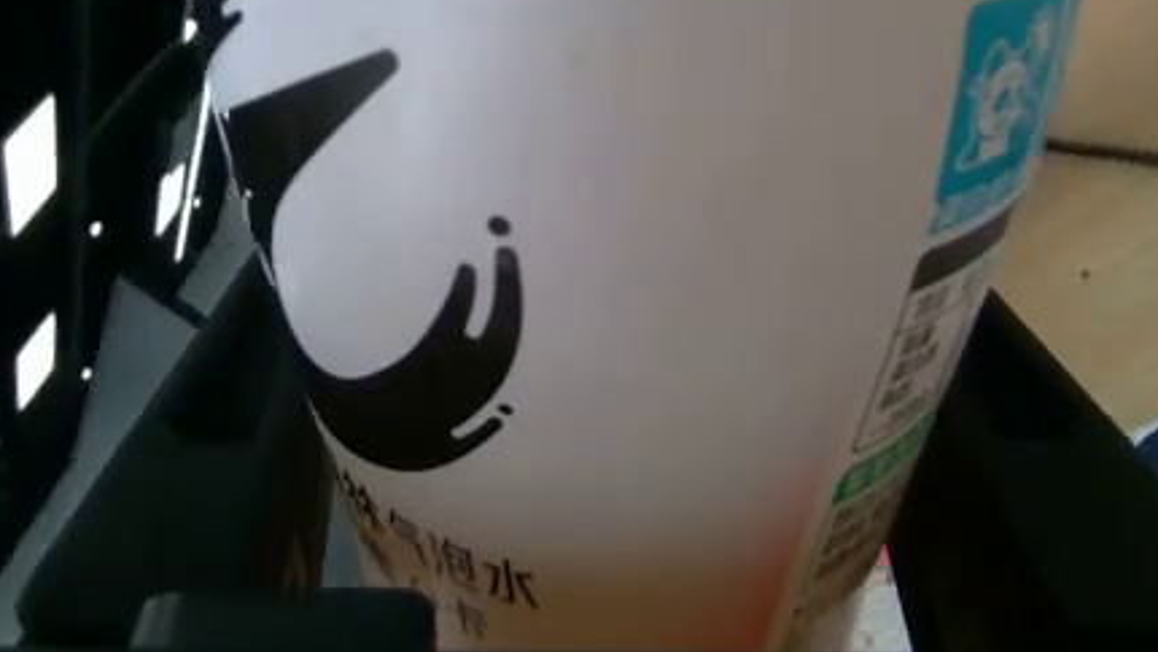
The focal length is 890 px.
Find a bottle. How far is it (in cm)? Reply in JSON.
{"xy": [642, 47], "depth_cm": 5.3}
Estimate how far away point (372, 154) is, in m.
0.06
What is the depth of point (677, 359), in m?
0.06
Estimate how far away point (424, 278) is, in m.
0.06
